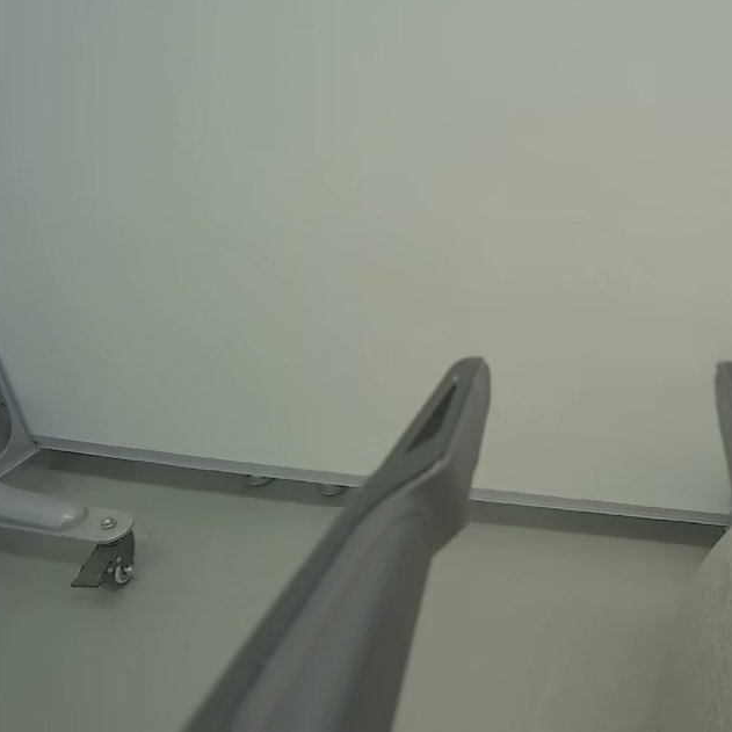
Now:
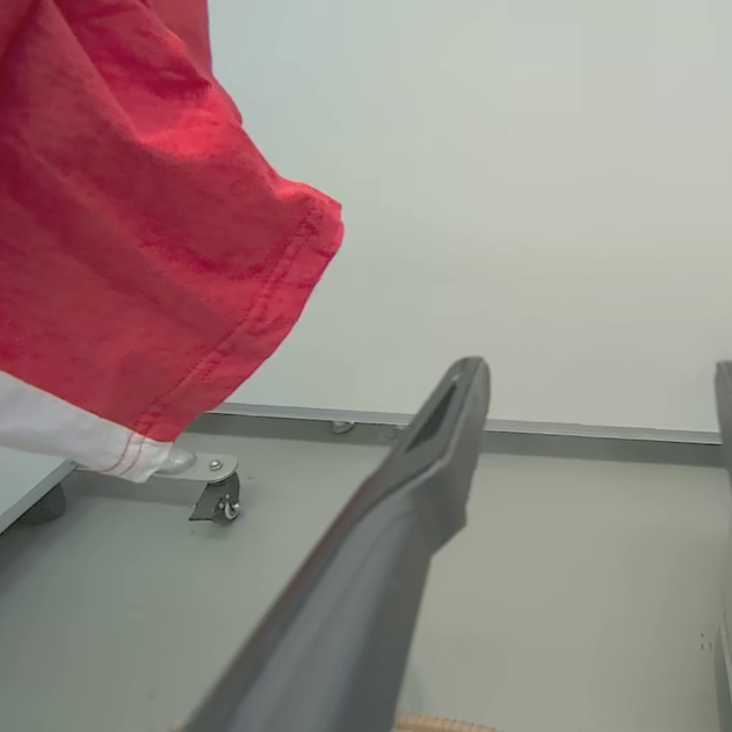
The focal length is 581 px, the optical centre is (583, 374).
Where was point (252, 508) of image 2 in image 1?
[147, 571]
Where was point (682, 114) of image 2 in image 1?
[640, 184]
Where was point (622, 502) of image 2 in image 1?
[559, 578]
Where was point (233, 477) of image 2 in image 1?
[128, 537]
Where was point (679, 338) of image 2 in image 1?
[627, 410]
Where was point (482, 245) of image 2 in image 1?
[420, 302]
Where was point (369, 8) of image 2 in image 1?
[308, 46]
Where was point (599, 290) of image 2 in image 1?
[544, 357]
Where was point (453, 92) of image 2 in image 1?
[396, 141]
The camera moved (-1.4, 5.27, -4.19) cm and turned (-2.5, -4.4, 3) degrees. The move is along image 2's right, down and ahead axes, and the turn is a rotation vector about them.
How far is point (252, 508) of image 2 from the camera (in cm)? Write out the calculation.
Match in image 1: (147, 571)
Lens distortion: too large to triangulate
Depth by eye: about 79.8 cm
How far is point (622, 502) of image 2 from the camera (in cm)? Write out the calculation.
Match in image 1: (559, 578)
Lens distortion: small
With the camera's turn undone = (559, 578) rotated by (2.5, 4.4, -3) degrees = (614, 550)
Shift in y = 550 - 502 = 48 px
Pixels from centre = 550 - 374 = 176 px
Depth = (focal length * move down - pixels from centre * move ahead) / shift = (581 * 5.27 - 176 * (-4.19)) / 48 = (3061.87 - (-737.44)) / 48 = 3799.31 / 48 = 79.2 cm
